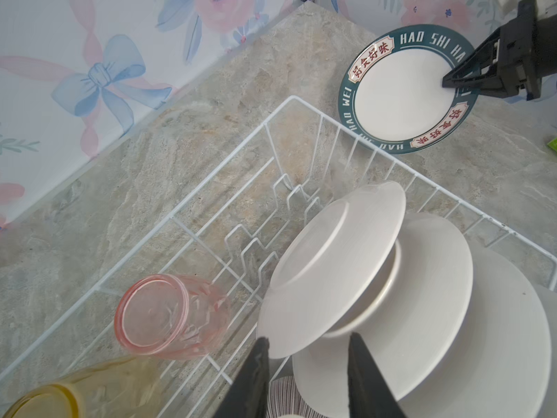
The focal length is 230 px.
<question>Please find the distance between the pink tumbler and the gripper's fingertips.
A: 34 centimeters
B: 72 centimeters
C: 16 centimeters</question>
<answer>C</answer>
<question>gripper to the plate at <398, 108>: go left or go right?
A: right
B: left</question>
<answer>A</answer>
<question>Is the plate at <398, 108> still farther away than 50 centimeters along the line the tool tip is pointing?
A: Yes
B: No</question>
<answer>B</answer>
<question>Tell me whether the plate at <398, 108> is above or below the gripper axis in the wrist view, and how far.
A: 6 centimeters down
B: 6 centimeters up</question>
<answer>B</answer>
